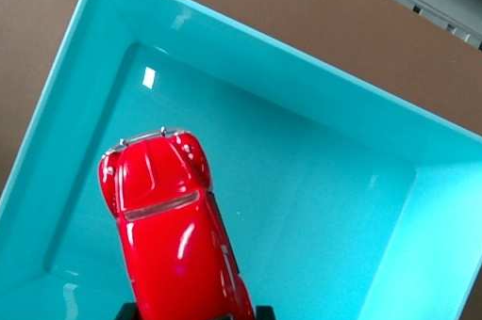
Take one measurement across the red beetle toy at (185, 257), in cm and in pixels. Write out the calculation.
Real size ≈ 3.9 cm
Edge pixels: (128, 276), (229, 244)
Size in pixels = √((229 - 128)² + (276 - 244)²) = 106 px
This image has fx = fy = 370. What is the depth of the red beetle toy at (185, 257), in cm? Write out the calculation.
Distance from the camera = focal length × real size / size in pixels = 370 × 3.9 / 106 = 13.6 cm
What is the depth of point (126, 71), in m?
0.319
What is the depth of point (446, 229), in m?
0.298
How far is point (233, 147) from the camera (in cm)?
33.5
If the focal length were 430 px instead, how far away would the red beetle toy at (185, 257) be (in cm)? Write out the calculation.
Distance from the camera = focal length × real size / size in pixels = 430 × 3.9 / 106 = 15.8 cm
